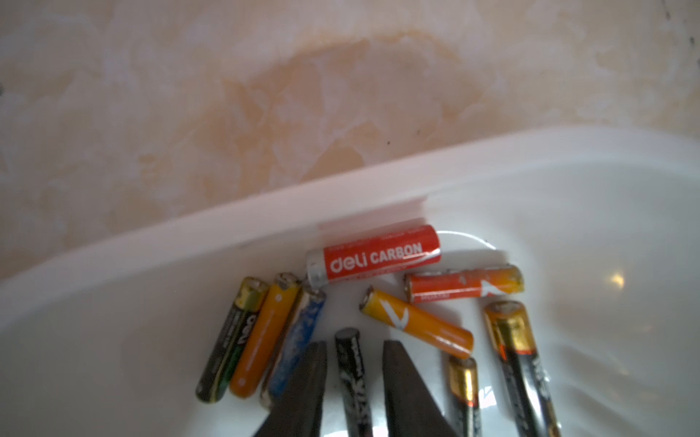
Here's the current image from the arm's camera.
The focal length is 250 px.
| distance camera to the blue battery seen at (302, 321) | 9cm |
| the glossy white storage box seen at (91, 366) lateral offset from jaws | left 11cm |
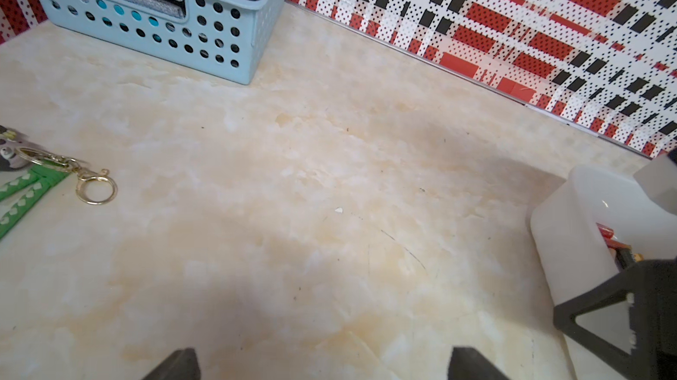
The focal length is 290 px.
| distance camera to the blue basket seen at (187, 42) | 28cm |
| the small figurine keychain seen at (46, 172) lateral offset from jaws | left 19cm |
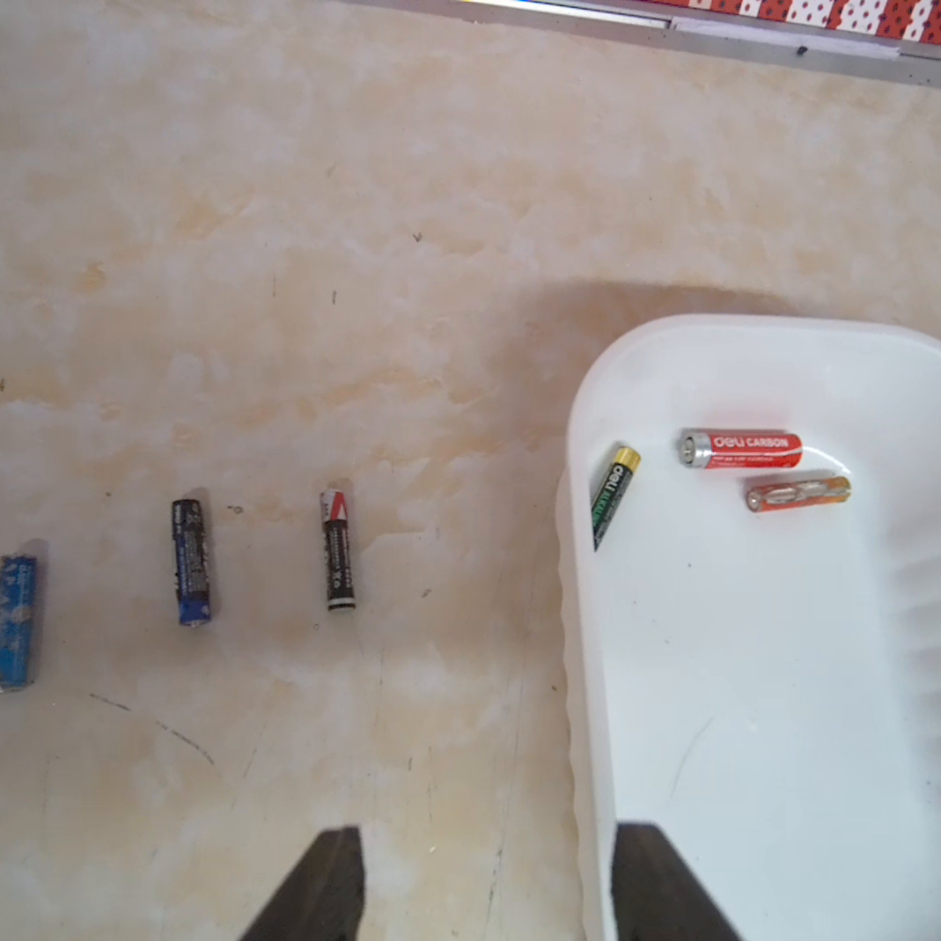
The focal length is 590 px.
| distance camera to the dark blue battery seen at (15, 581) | 20cm |
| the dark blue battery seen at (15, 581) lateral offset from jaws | left 16cm |
